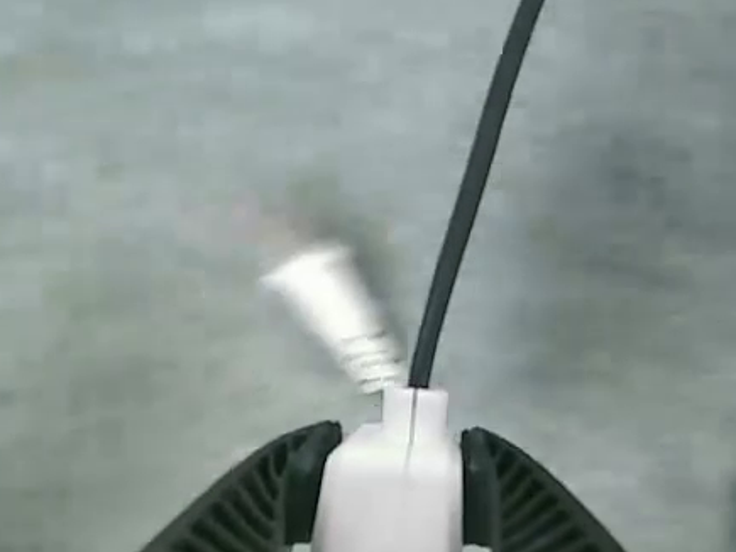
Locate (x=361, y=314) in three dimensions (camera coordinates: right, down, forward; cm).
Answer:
(-0.2, 1.0, 20.3)

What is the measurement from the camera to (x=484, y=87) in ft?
0.636

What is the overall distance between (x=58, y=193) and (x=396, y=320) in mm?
96

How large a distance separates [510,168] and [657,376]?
0.066 metres

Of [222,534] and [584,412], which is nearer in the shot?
[222,534]

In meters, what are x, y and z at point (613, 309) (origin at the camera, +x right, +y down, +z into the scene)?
(0.063, 0.008, 0.195)

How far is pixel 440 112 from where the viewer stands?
0.196m

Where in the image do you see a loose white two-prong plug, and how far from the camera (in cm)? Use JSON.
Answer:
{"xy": [329, 317], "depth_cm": 20.4}

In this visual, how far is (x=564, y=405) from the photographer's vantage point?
19.9cm

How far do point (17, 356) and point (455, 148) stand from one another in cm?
13.2

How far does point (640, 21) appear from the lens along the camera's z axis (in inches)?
7.40

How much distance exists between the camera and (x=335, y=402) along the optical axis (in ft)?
0.677

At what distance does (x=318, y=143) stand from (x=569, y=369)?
0.088m

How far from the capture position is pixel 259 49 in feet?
0.657

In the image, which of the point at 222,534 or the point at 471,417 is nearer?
the point at 222,534

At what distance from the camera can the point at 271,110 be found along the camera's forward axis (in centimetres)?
20.1

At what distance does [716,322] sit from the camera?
19.2 centimetres
